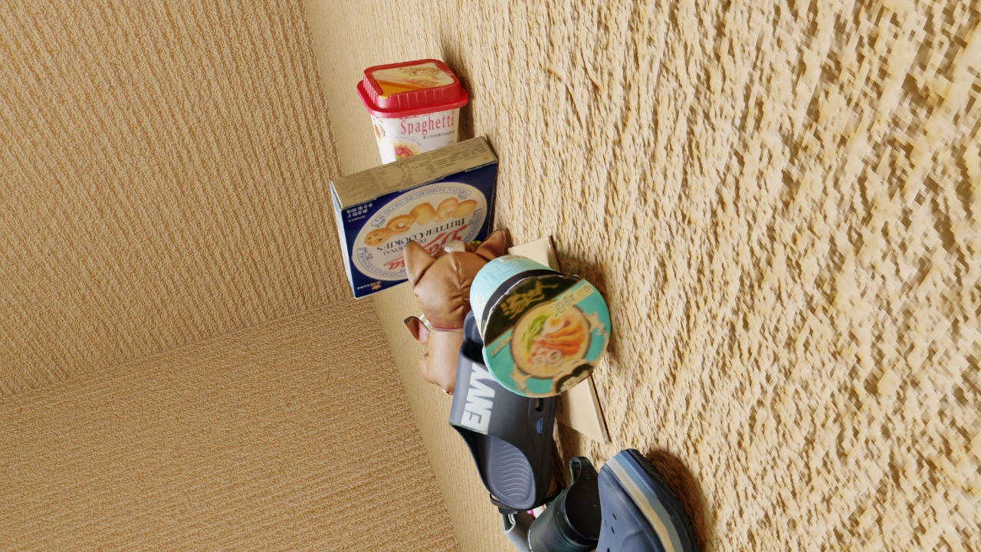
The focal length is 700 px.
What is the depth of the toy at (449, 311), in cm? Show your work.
Opposite edges: (504, 230), (445, 391)
Actual size parallel to the image plane: about 20.7 cm
Size in the image = sqrt((504 - 445)^2 + (391 - 230)^2) = 171 px
Distance = focal length * actual size / size in the image = 700 * 20.7 / 171 = 84.7 cm
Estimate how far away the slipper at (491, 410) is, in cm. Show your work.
Opposite edges: (469, 313), (532, 508)
Actual size parallel to the image plane: about 22.5 cm
Size in the image = sqrt((532 - 469)^2 + (508 - 313)^2) = 205 px
Distance = focal length * actual size / size in the image = 700 * 22.5 / 205 = 76.8 cm
